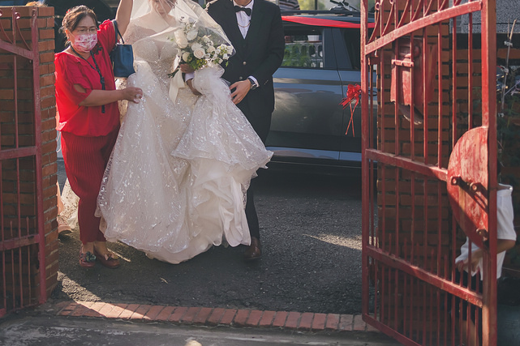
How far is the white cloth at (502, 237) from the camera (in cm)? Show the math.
Opposite edges: (512, 187), (472, 273)
Physical size ≈ 41.1 cm
Apparent size = sqrt((512 - 472)^2 + (273 - 187)^2) = 95 px
Focal length ≈ 680 px
Depth = focal length * physical size / apparent size = 680 * 41.1 / 95 = 294.2 cm
